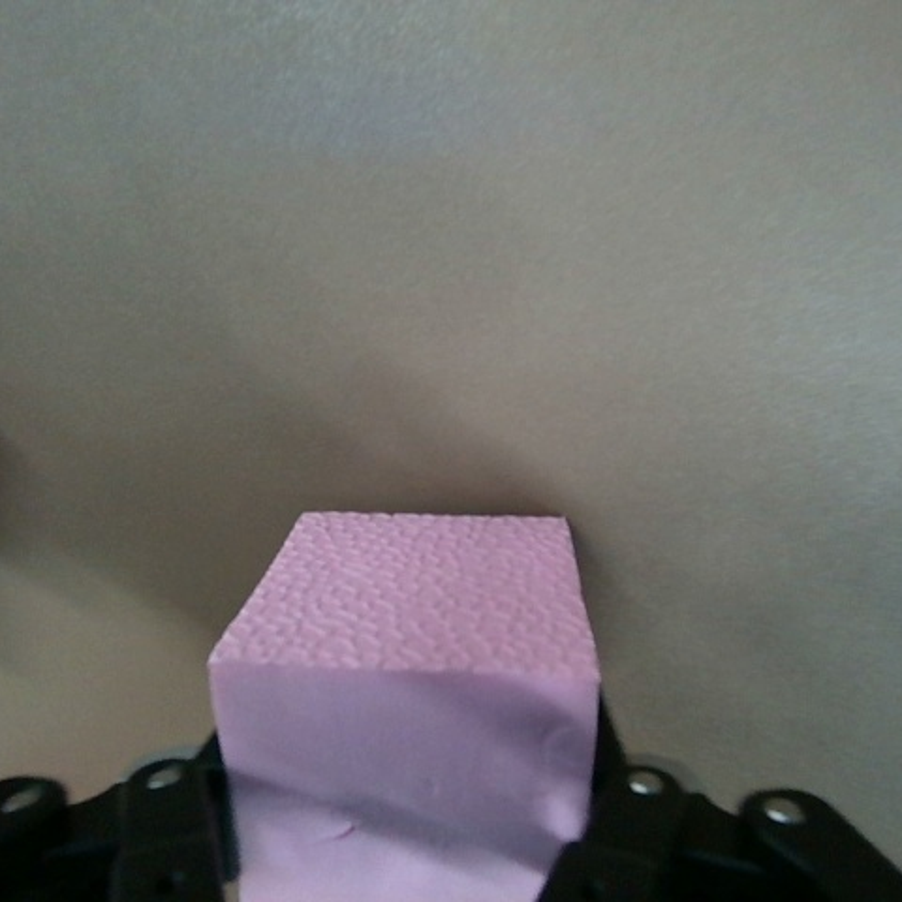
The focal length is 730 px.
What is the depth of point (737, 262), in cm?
14.3
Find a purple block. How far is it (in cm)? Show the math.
Position in the image: (404, 675)
Opposite edges: (215, 707), (596, 707)
Span in the image = 596 - 215 = 381 px
Real span ≈ 6.0 cm
Depth = focal length * real span / span in the image = 730 * 6.0 / 381 = 11.5 cm
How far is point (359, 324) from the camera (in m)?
0.157
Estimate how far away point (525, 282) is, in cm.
15.0
